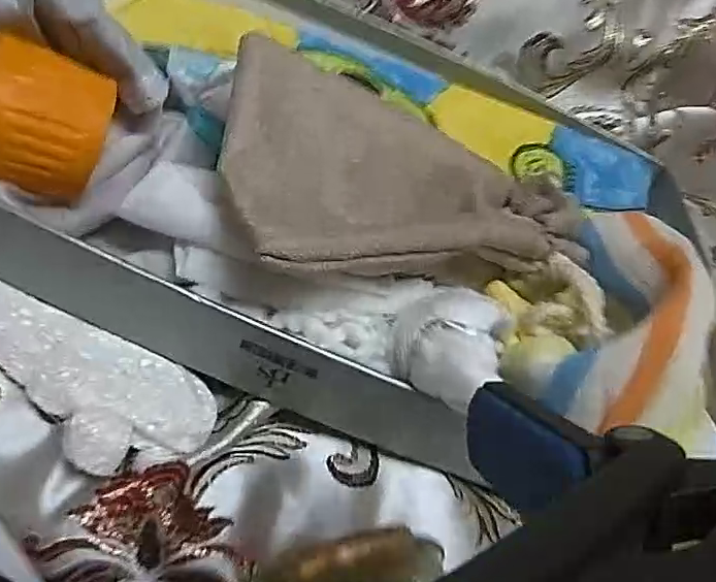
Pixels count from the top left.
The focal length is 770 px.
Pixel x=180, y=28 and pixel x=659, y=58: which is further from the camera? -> Pixel x=659, y=58
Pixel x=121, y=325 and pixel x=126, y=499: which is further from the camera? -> Pixel x=121, y=325
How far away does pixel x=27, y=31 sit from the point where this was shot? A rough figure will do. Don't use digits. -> Twenty-three centimetres
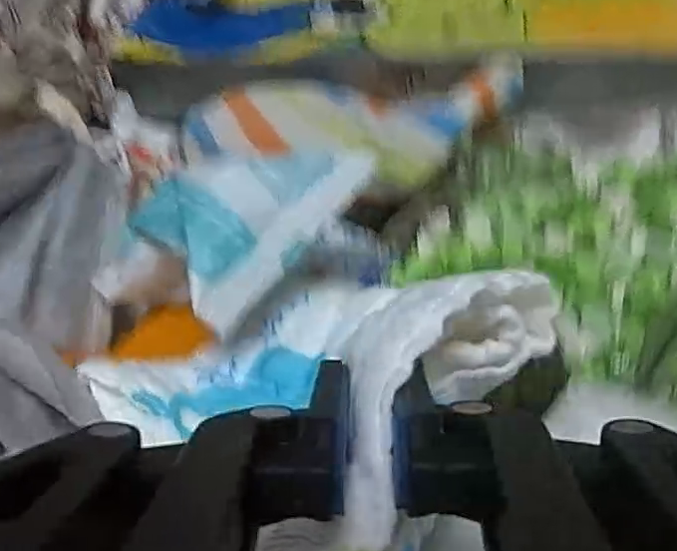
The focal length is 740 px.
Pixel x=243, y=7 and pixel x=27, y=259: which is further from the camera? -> Pixel x=243, y=7
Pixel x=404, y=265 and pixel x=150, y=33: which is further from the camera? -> Pixel x=150, y=33
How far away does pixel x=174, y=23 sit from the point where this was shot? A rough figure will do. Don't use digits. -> Forty-six centimetres
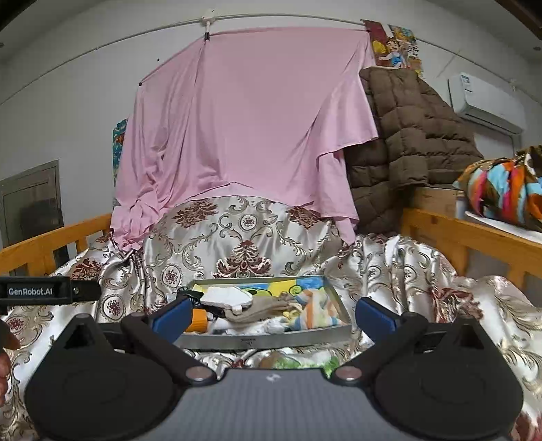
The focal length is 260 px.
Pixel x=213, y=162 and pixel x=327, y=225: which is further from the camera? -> Pixel x=213, y=162
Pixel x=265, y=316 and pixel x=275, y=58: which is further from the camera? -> Pixel x=275, y=58
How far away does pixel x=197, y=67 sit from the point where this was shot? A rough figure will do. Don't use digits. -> One hundred fourteen centimetres
